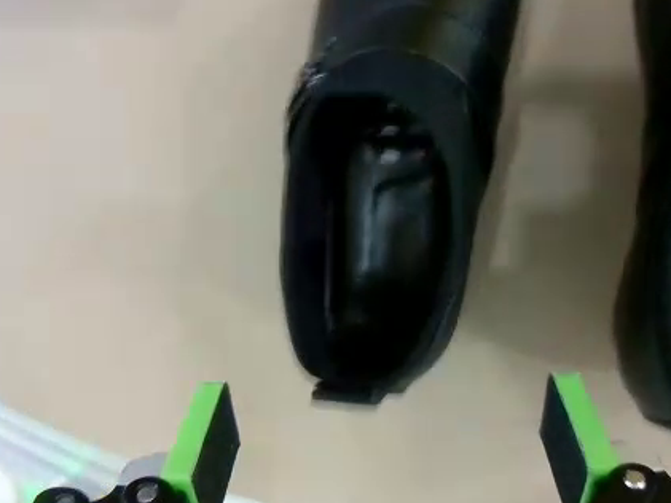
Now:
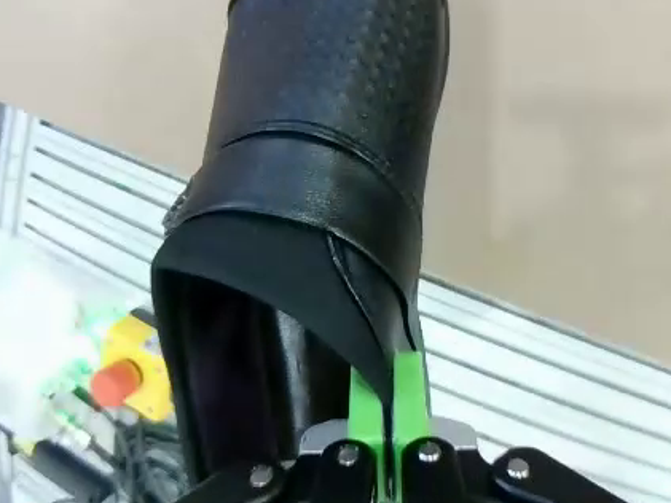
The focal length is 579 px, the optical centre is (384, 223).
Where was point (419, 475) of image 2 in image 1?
on the gripper
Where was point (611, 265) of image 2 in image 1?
[357, 470]
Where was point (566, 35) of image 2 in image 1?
[255, 267]
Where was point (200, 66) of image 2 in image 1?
[5, 323]
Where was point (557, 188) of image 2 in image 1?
[285, 410]
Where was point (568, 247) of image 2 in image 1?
[312, 459]
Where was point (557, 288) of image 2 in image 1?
[315, 493]
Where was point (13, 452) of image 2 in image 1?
out of view
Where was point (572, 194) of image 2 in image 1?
[301, 414]
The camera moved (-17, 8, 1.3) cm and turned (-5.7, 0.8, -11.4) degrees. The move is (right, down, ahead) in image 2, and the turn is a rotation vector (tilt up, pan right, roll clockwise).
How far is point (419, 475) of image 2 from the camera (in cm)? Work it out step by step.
Same point in image 1: it moves with the camera, so can't triangulate
Depth by eye ≈ 9.6 cm
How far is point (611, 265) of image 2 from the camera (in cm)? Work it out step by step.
Same point in image 1: (357, 470)
Lens distortion: too large to triangulate
Depth by eye ≈ 30.6 cm
